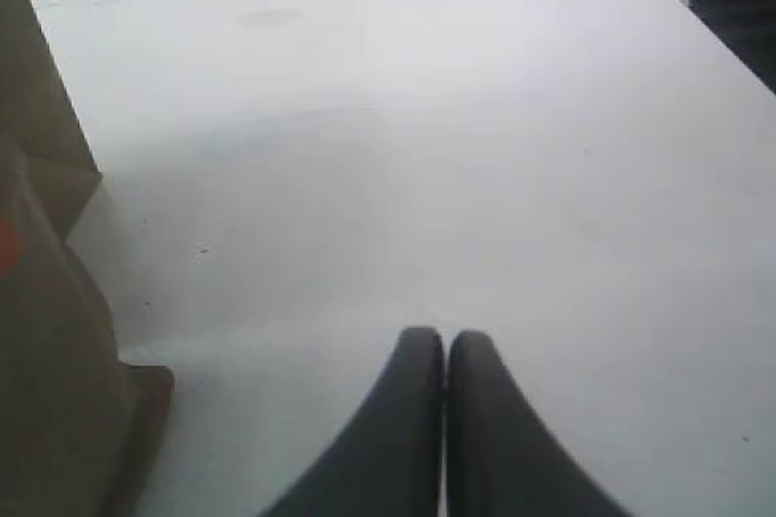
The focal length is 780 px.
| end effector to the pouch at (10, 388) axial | 3.7 in |
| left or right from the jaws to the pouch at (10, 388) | Left |
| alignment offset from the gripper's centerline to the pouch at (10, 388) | 4.9 in left; 2.6 in down |
